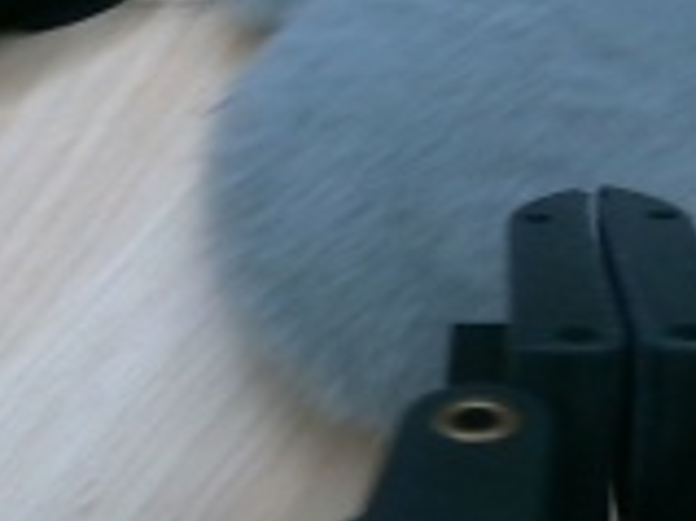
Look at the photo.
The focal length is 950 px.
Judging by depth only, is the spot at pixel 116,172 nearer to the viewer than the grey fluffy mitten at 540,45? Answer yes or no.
no
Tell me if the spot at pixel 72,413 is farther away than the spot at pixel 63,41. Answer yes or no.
no
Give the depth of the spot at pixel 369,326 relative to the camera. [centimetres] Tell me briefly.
10.8 cm or so.
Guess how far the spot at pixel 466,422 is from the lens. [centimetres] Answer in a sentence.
It's about 7.4 cm away.
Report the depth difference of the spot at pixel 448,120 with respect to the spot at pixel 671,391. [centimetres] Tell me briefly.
Estimated 4.8 cm.
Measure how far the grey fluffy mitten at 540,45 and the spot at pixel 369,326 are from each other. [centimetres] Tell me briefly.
Roughly 5.4 cm in a straight line.
